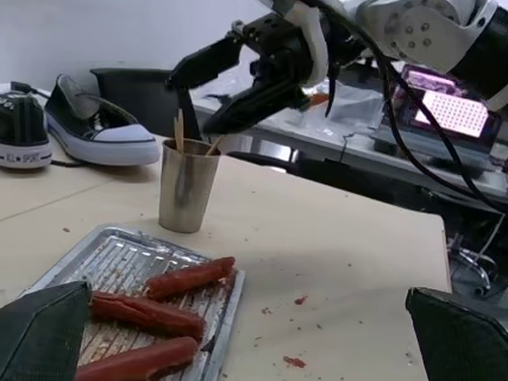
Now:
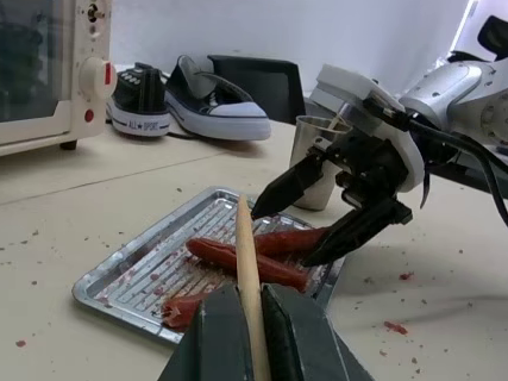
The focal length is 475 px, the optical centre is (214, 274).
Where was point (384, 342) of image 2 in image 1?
[285, 380]
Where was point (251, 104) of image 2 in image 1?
[137, 126]
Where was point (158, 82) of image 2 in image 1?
[34, 110]
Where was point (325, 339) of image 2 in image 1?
on the gripper
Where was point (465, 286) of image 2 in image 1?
[356, 303]
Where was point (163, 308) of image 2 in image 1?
out of view
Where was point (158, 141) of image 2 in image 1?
[42, 172]
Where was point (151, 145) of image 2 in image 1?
[34, 178]
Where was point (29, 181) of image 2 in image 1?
out of view
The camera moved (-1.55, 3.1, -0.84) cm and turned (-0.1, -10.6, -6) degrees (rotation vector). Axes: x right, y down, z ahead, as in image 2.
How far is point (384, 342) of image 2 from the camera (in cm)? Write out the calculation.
Same point in image 1: (285, 380)
Lens distortion: small
Corrected for the turn = (285, 380) rotated by (0.1, 10.6, 6) degrees = (366, 396)
Parallax in y = 396 − 342 = 54 px
Pixels from centre = 396 − 274 = 122 px
Depth = (focal length × move down − pixels from centre × move ahead) ÷ parallax = (475 × 3.1 − 122 × (-0.84)) ÷ 54 = (1472.5 − (-102.48)) ÷ 54 = 1574.98 ÷ 54 = 29.2 cm
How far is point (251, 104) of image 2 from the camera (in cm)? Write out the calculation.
Same point in image 1: (137, 126)
Lens distortion: small
Corrected for the turn = (137, 126) rotated by (0.1, 10.6, 6) degrees = (241, 124)
Parallax in y = 124 − 104 = 20 px
Pixels from centre = 124 − 274 = -150 px
Depth = (focal length × move down − pixels from centre × move ahead) ÷ parallax = (475 × 3.1 − (-150) × (-0.84)) ÷ 20 = (1472.5 − 126) ÷ 20 = 1346.5 ÷ 20 = 67.3 cm
